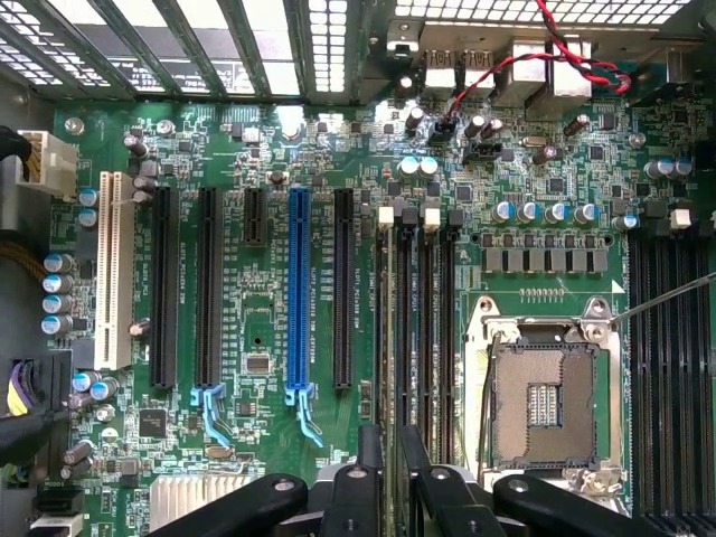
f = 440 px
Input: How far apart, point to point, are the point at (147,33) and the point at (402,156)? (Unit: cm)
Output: approx. 11.6 cm
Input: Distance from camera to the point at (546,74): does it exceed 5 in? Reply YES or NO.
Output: YES
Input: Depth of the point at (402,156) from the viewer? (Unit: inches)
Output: approx. 8.4 in
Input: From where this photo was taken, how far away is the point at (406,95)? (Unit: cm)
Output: approx. 21.3 cm
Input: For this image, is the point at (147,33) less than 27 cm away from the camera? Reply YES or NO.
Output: YES
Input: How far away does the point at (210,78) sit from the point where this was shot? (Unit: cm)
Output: approx. 19.0 cm
